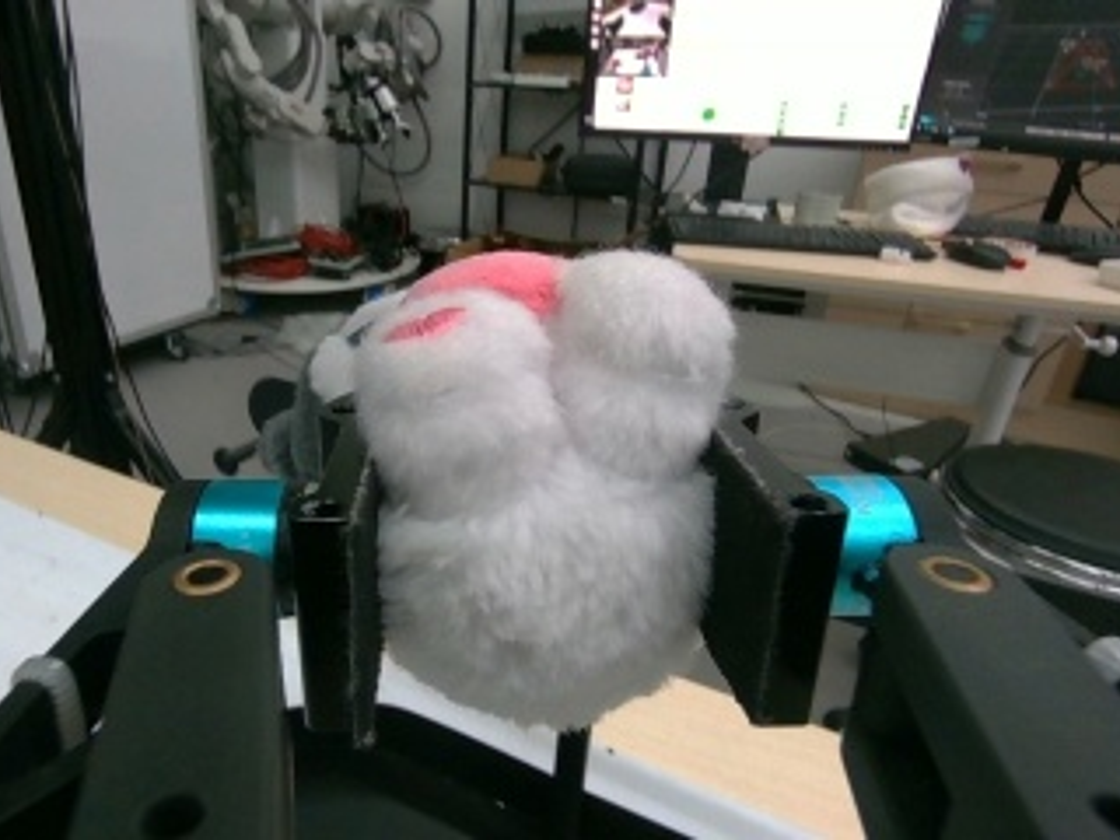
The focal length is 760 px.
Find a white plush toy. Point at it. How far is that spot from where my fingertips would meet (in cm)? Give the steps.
Where the fingertips would meet: at (512, 463), depth ~ 11.2 cm
White plush toy: at (498, 421), depth ~ 8.4 cm
Ahead = object depth - fingertip depth = 8.4 - 11.2 = -2.8 cm
Right of the fingertips ~ -0.4 cm
Down from the fingertips ~ -0.6 cm
Straight-line distance = sqrt(ahead**2 + right**2 + down**2) = sqrt((-2.8)**2 + (-0.4)**2 + (-0.6)**2) = 2.9 cm
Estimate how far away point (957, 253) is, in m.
1.281
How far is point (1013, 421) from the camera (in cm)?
201.9
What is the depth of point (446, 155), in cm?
337.4
